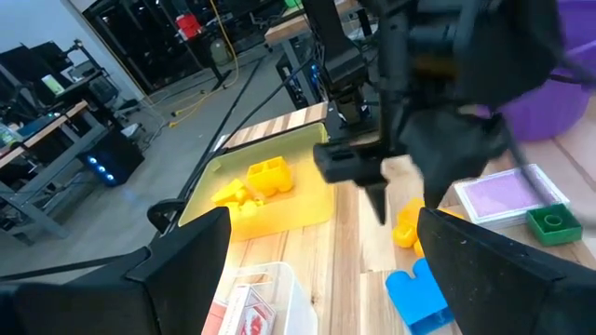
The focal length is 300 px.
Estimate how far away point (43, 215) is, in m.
2.83
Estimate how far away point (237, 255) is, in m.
0.48
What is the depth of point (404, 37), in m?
0.21
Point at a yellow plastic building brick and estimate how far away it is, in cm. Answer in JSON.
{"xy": [270, 175], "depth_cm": 51.9}
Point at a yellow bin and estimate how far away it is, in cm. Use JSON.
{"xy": [299, 208], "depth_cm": 43.4}
